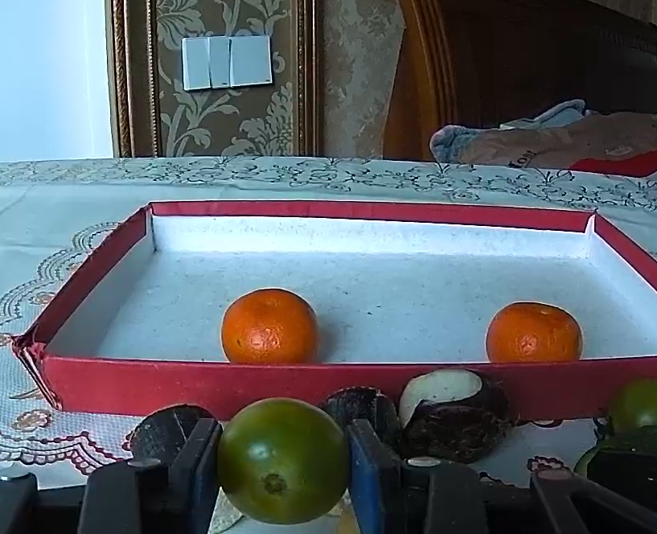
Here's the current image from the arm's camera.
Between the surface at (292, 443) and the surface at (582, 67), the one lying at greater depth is the surface at (582, 67).
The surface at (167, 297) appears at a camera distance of 340 millimetres.
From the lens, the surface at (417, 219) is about 402 millimetres away.
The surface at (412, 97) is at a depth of 1268 millimetres.
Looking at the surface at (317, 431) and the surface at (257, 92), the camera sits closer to the surface at (317, 431).
